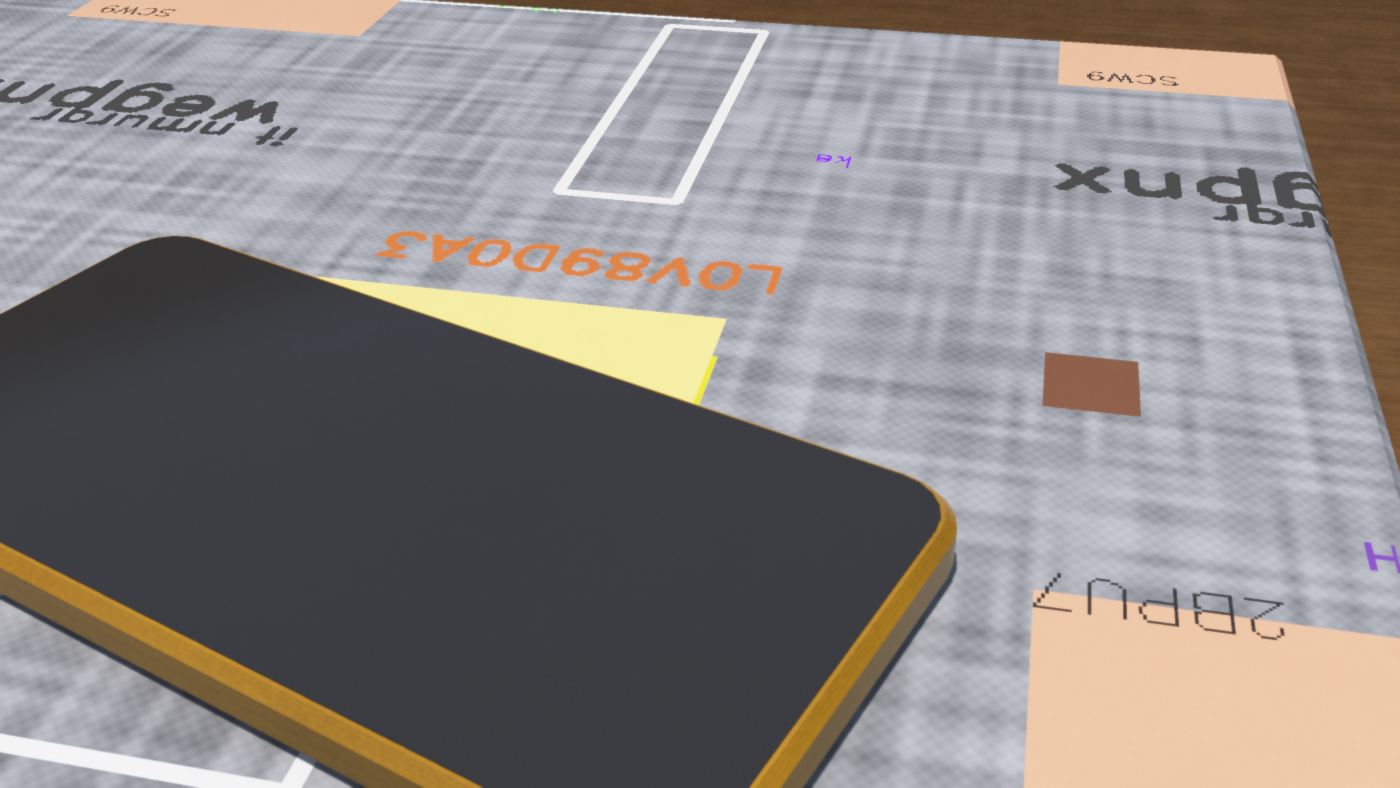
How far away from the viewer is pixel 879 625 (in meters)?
0.158

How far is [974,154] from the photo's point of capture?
27.4 cm

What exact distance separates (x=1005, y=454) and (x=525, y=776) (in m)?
0.086

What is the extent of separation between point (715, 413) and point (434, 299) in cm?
6.4

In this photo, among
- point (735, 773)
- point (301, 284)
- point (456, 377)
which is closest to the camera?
point (735, 773)

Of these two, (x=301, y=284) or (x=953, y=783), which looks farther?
(x=301, y=284)

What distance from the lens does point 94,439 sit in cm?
18.8

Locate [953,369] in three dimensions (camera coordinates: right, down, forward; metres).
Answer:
(0.037, -0.004, 0.213)

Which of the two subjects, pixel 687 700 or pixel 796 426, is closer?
pixel 687 700

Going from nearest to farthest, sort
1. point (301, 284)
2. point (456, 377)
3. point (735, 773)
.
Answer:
point (735, 773)
point (456, 377)
point (301, 284)

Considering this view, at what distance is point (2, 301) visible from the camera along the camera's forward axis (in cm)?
23.4

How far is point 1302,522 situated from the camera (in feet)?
0.601

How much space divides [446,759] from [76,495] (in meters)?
0.067

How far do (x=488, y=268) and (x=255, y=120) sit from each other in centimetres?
8.3

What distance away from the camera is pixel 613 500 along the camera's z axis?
176 mm

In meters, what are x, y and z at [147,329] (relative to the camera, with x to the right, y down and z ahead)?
(-0.080, -0.009, 0.210)

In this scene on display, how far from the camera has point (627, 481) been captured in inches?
7.04

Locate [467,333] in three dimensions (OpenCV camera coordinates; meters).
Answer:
(-0.033, -0.009, 0.208)

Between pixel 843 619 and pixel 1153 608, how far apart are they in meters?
0.040

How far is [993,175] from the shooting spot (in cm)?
26.7

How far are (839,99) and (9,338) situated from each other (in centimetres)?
16.4

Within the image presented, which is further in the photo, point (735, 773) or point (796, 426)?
point (796, 426)

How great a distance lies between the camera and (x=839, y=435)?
20.0 centimetres
